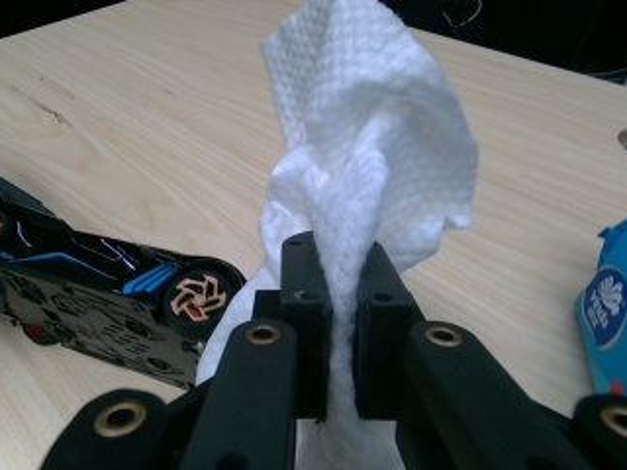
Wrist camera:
In camera coordinates, point (578, 416) has a depth of 56 millimetres.
The distance from the camera to the white wet wipe at (359, 177) comes out to 92 millimetres.
In the depth comparison of point (437, 216) and point (187, 34), the closer one is point (437, 216).
Point (140, 130) has a depth from the camera of 307 millimetres.
The distance between the lens and point (98, 345) is 166 millimetres.
Measured point to point, point (437, 216) and the white wet wipe at (359, 177) are 37 millimetres apart.
